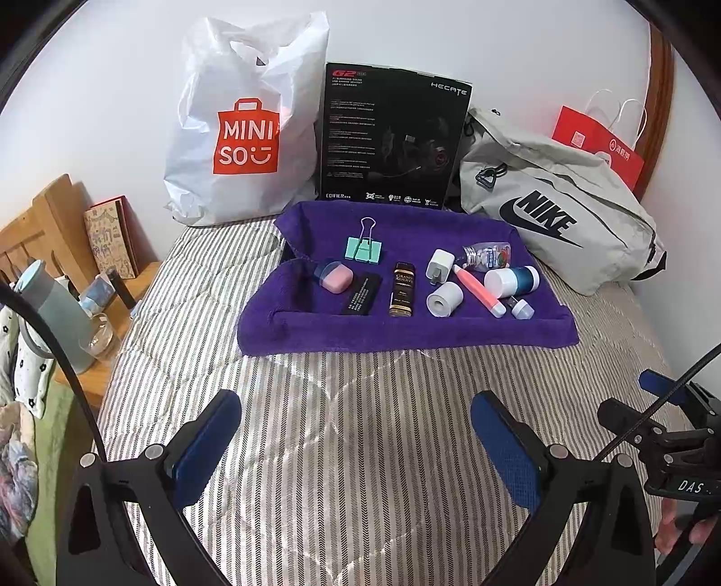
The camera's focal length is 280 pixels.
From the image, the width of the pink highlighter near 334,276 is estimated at 4 cm.
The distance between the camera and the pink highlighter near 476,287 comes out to 31 cm.
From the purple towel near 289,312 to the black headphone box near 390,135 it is 30 cm.
